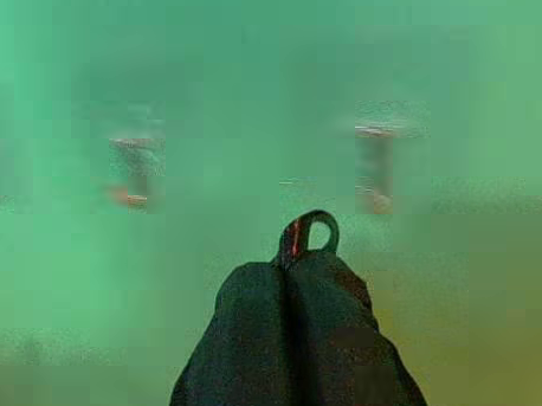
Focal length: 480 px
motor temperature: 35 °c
[request] What is the depth value of the spot at x=157, y=109?
[reply] approx. 17.1 centimetres
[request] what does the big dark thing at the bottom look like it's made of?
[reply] it looks like dark fabric, though the picture is too blurry to be certain.
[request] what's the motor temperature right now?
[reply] the motor temperature is 35 °c.
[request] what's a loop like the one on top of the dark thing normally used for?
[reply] hanging or holding something
[request] If you measured from the camera, would the spot at x=361, y=192 or the spot at x=103, y=123 be closer?
[reply] the spot at x=361, y=192
[request] Say the depth of the spot at pixel x=375, y=169.
[reply] approx. 14.7 centimetres
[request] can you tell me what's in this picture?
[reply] a dark, rounded shape with a small loop on top rises from the bottom edge against a blurry green background, with two smudgy upright shapes on either side.
